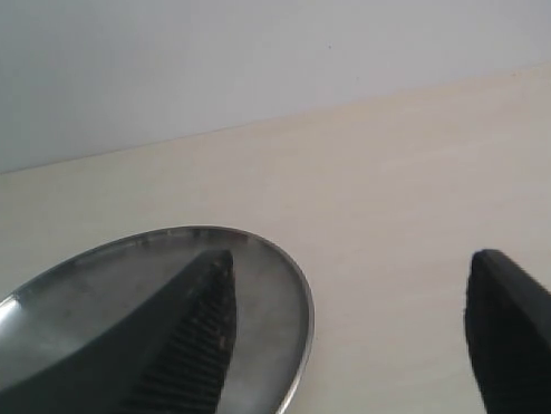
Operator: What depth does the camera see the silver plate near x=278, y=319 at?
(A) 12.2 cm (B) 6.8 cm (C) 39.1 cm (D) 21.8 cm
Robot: (C)
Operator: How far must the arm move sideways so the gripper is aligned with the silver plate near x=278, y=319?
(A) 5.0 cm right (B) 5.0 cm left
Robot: (B)
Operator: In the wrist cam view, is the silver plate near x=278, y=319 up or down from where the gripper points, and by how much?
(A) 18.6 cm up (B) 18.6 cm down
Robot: (B)
